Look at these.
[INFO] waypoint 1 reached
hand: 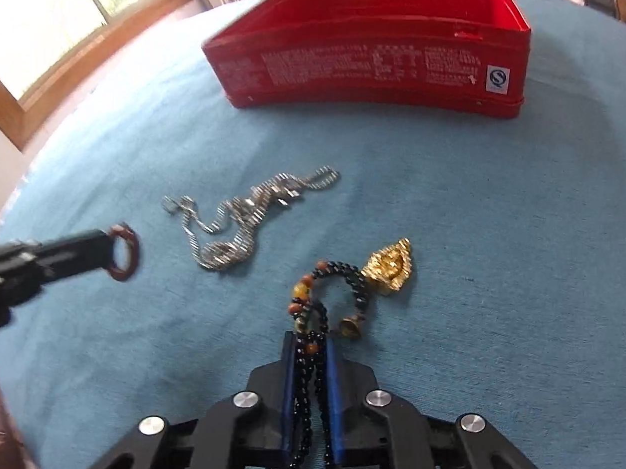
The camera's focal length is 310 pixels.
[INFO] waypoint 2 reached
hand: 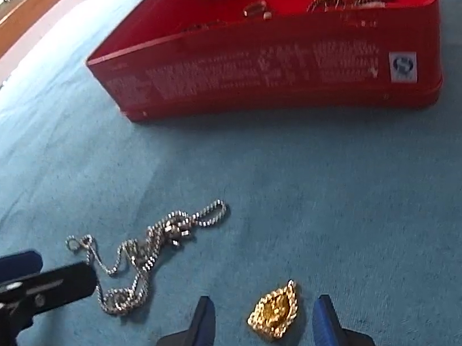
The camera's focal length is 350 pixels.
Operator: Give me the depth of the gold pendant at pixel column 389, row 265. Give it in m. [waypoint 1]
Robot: 0.137
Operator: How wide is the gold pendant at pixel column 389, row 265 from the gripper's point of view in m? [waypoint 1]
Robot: 0.024
